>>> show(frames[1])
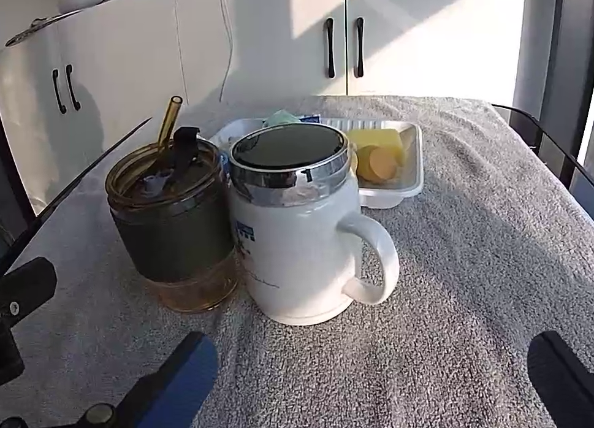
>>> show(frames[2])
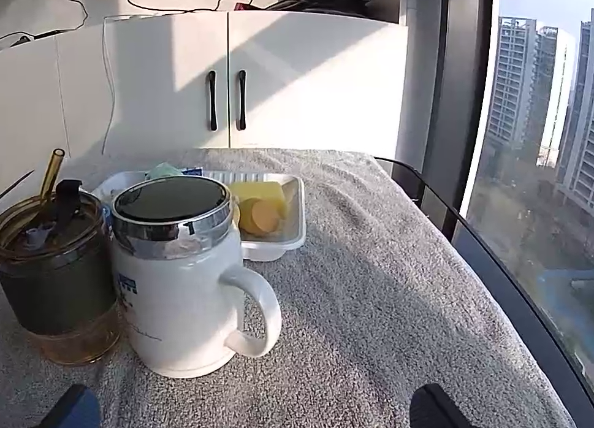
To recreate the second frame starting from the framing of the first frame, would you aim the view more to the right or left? right
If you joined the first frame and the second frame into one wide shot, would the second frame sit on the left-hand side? no
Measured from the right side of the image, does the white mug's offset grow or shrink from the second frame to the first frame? shrink
